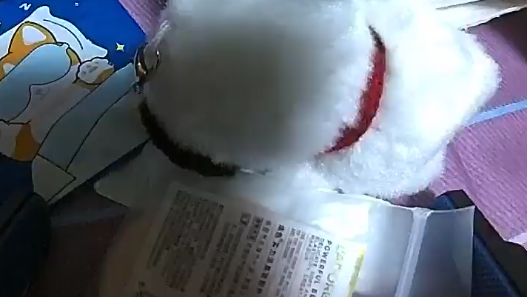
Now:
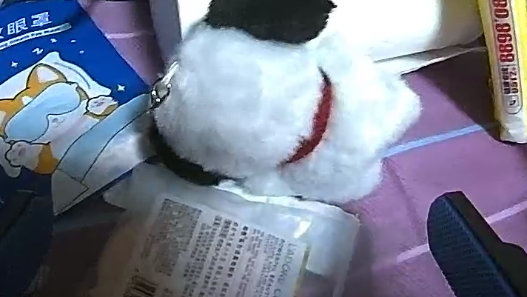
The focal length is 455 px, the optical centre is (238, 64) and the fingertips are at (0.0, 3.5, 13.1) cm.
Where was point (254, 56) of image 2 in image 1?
[275, 12]
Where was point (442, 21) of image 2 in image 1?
out of view
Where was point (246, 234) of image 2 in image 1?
[281, 236]
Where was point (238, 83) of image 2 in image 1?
[252, 50]
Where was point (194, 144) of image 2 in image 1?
[194, 129]
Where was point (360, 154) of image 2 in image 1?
[420, 143]
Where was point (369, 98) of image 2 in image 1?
[435, 70]
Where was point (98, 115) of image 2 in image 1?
[89, 84]
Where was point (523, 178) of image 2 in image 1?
out of view
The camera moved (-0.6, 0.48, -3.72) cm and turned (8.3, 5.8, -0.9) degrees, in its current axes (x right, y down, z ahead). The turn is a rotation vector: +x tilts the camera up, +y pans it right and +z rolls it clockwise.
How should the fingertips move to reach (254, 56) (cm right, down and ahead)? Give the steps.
Match in image 1: (275, 12)
Lens distortion: small
Corrected for the turn = (275, 12) rotated by (-8.3, -5.8, 0.9) degrees = (229, 78)
Parallax in x = 229 − 254 = -25 px
Pixels from centre = 229 − 238 = -9 px
Depth = (focal length × move right − pixels from centre × move ahead) / parallax = (455 × (-0.6) − (-9) × (-3.72)) / (-25) = (-273 − 33.48) / (-25) = -306.48 / (-25) = 12.3 cm
Right of the camera = (x − centre x) × depth / focal length = (254 − 238) × 12.3 / 455 = 0.4 cm
Down from the camera = (y − centre y) × depth / focal length = (56 − 64) × 12.3 / 455 = -0.2 cm
Offset = (right, down, depth) − fingertips = (0.4, -0.2, 12.3) − (0.0, 3.5, 13.1) = (0.4, -3.7, -0.8) cm
Is that point where the fingertips would close? no
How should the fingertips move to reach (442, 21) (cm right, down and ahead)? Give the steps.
Match in image 1: out of view, so can't triangulate
Estimated depth ≈ 17.3 cm
Right of the camera ≈ 8.4 cm
Down from the camera ≈ -1.8 cm
Offset = (right, down, depth) − fingertips = (8.4, -1.8, 17.3) − (0.0, 3.5, 13.1) = (8.4, -5.3, 4.2) cm
Is that point where the fingertips would close? no
